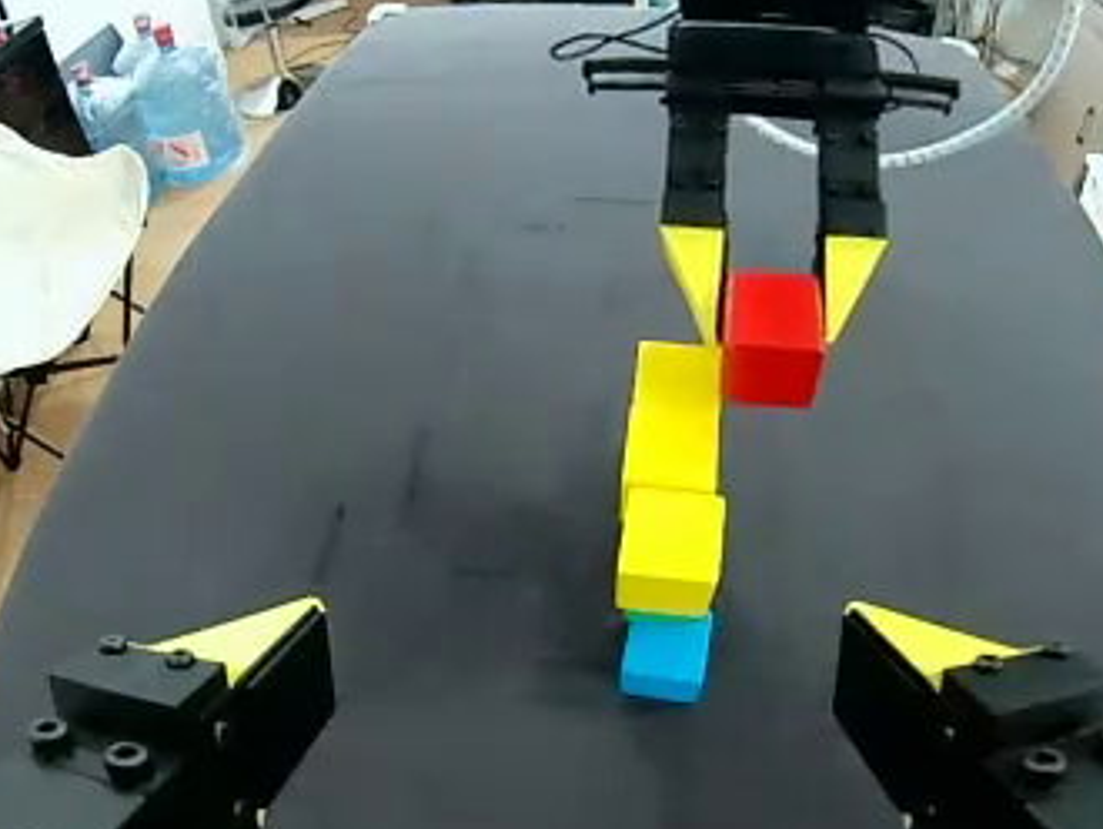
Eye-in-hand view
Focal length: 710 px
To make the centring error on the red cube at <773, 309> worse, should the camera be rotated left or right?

Left.

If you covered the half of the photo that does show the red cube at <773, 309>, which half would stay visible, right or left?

Left.

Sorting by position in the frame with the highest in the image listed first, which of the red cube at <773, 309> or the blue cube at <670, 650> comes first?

The red cube.

